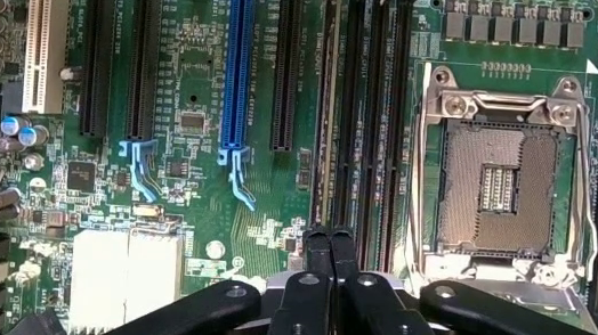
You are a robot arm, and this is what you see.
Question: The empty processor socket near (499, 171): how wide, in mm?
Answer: Around 49 mm, I'd say.

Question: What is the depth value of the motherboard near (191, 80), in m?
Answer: Depth: 0.197 m.

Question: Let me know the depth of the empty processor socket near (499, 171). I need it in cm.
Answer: Looks like 19.5 cm.

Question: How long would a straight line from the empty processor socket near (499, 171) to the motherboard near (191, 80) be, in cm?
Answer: My estimate is 14.1 cm.

